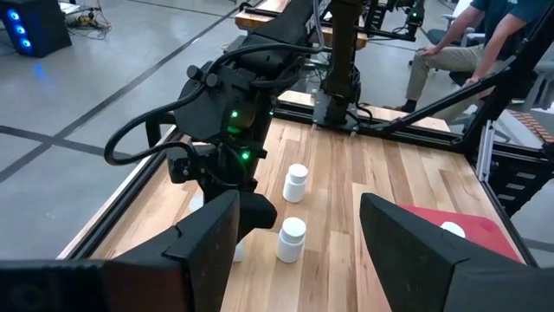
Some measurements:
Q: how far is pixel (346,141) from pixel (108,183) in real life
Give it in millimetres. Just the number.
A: 1479
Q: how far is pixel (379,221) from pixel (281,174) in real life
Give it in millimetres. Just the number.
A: 525
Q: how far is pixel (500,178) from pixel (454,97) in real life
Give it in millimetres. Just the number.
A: 305
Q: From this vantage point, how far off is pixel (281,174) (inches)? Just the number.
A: 24.2
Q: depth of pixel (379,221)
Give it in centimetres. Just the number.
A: 9.0
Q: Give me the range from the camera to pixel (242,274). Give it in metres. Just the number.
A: 0.428
